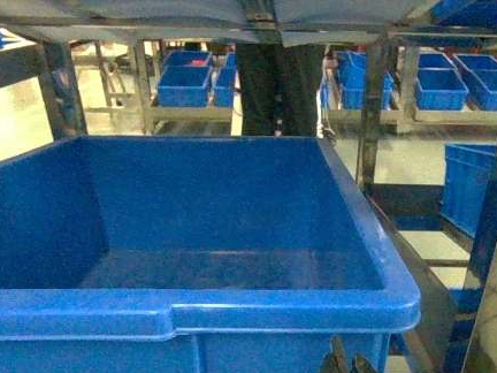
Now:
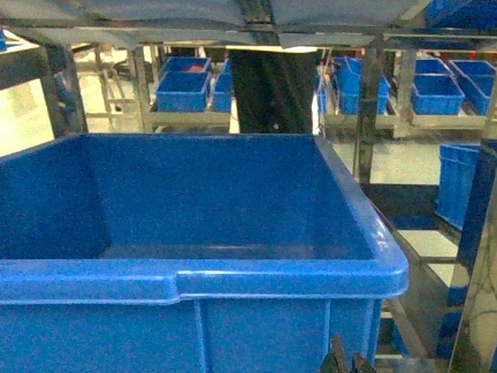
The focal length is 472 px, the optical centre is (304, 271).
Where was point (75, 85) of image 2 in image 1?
[73, 82]
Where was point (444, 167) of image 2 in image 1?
[450, 167]
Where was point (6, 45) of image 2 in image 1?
[2, 42]
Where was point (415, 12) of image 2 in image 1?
[422, 10]
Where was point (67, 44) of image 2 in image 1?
[64, 41]
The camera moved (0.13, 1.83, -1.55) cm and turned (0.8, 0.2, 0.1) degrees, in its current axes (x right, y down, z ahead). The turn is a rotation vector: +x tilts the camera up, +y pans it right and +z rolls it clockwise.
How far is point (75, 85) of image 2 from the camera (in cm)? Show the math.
Same point in image 1: (73, 82)
Lens distortion: small
Without the rotation = (73, 82) rotated by (-0.8, -0.2, -0.1) degrees = (72, 90)
Parallax in y = 90 − 85 = 5 px, too small to triangulate
Depth ≈ 97.1 cm
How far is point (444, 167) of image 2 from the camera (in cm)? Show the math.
Same point in image 1: (450, 167)
Lens distortion: small
Without the rotation = (450, 167) rotated by (-0.8, -0.2, -0.1) degrees = (448, 174)
Parallax in y = 174 − 167 = 7 px, too small to triangulate
Depth ≈ 106.1 cm
